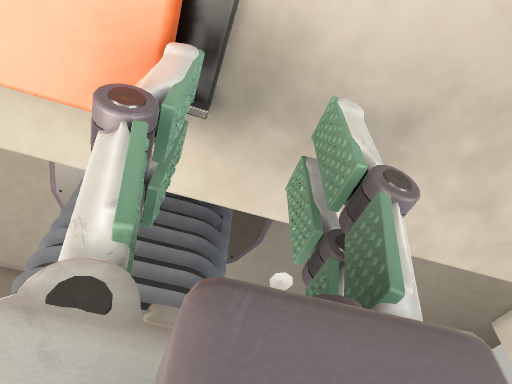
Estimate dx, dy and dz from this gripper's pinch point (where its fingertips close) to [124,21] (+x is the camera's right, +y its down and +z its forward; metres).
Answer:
(-0.043, -0.044, -0.012)

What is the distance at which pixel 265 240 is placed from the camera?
1399mm

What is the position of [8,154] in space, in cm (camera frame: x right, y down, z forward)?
(-82.2, -12.5, 116.3)

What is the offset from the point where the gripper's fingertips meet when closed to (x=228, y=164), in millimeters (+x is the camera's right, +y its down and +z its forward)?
(-13, 0, 63)

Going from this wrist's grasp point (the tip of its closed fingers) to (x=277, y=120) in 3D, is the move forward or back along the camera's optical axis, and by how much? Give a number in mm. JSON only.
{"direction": "forward", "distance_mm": 44}

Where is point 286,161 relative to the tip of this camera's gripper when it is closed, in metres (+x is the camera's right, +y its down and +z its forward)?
(0.020, -0.001, 0.061)

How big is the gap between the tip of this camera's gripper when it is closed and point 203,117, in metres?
0.044

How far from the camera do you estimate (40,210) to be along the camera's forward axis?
132.9 centimetres

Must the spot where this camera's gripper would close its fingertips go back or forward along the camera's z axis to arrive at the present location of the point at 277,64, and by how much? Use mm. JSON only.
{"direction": "forward", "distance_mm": 26}

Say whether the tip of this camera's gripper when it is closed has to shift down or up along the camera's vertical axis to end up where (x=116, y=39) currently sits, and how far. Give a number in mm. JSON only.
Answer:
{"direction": "up", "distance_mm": 39}

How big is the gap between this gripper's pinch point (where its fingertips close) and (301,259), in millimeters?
46

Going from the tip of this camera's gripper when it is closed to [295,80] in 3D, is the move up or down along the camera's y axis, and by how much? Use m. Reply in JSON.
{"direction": "up", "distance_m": 0.037}

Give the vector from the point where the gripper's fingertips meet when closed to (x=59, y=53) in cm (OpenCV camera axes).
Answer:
(-7.0, -3.6, -0.5)

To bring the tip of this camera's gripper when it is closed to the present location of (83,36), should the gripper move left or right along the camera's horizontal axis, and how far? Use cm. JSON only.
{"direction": "left", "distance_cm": 5.9}

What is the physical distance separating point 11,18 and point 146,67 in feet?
0.156

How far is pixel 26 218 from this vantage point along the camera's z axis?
4.460 ft

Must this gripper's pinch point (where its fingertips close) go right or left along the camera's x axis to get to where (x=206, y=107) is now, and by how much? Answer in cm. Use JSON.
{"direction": "left", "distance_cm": 2.1}

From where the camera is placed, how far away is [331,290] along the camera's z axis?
0.342 feet

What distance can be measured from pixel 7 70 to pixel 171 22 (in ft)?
0.224

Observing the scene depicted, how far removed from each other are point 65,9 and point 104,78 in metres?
0.025
